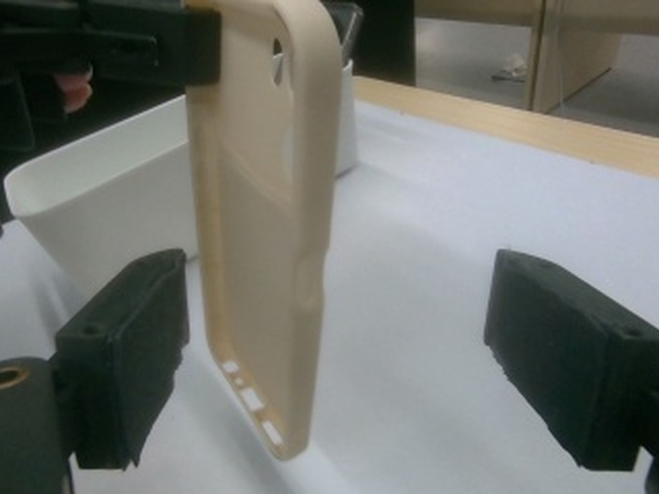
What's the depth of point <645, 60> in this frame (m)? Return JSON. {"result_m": 2.039}
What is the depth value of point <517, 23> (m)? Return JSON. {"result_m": 1.650}
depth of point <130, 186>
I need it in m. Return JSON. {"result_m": 0.290}
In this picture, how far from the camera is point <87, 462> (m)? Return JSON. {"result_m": 0.068}
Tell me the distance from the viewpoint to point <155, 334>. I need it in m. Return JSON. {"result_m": 0.078}
